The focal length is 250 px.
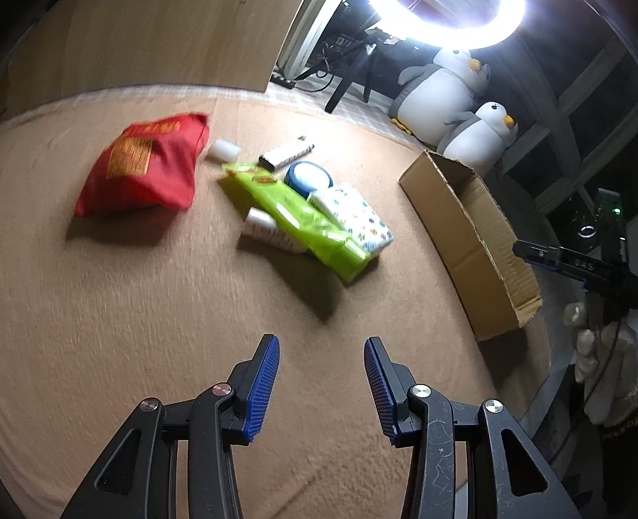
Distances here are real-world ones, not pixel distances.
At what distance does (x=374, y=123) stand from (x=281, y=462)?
22.63 inches

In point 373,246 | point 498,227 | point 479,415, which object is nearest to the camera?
point 479,415

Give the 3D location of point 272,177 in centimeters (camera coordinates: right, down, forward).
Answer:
(-4.7, -8.4, 24.6)

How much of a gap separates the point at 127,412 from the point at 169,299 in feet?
0.293

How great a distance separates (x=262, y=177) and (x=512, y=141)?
546 millimetres

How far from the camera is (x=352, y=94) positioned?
1.749ft

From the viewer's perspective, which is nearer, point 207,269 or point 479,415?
point 479,415

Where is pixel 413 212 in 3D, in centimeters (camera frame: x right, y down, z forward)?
(13.8, -7.1, 35.1)

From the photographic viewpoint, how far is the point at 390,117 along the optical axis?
1.824ft

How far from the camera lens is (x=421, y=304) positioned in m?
0.262

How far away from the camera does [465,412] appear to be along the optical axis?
0.208 ft

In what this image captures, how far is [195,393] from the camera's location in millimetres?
136

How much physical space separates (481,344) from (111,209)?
439mm

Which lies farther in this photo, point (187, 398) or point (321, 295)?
point (321, 295)

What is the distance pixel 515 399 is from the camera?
26.0 cm

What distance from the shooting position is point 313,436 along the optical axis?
0.150 meters

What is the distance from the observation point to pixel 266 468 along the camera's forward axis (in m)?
0.126

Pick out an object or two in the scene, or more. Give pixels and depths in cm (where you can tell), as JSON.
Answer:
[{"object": "red bag", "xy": [143, 167], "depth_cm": 15.2}, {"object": "green packet", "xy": [295, 212], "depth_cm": 21.4}, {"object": "patterned tissue pack", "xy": [362, 219], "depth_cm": 24.0}, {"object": "ring light", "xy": [445, 19]}, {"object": "tan blanket", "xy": [156, 306], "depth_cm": 15.3}]
